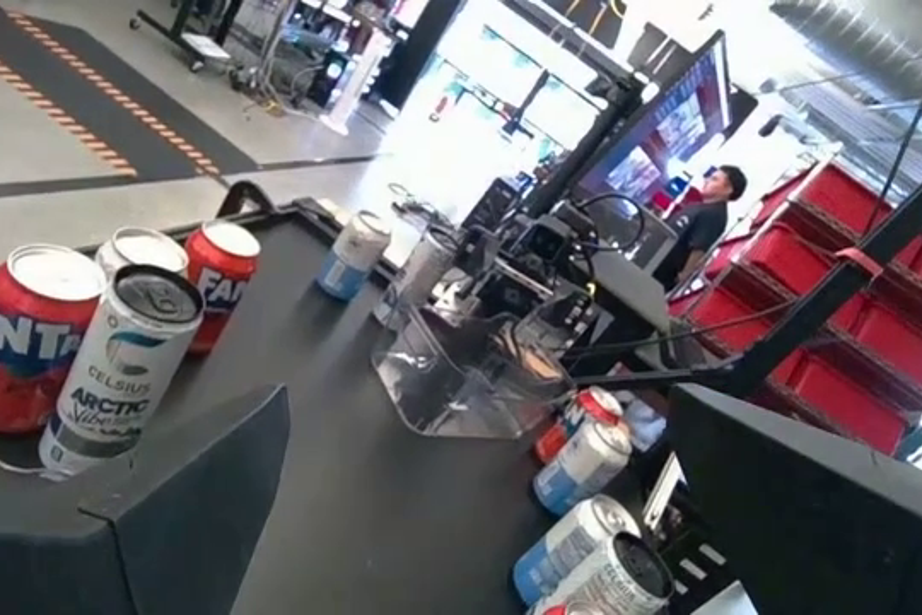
<question>Suppose someone at the camera is told the red can near (45,289) is rightward of the blue-silver can near (598,518). Were they told the truth?</question>
<answer>No.</answer>
<question>To crop this photo so the red can near (45,289) is cut out but the blue-silver can near (598,518) stays in, which side should be trimmed: right or left?</question>
<answer>Left.</answer>
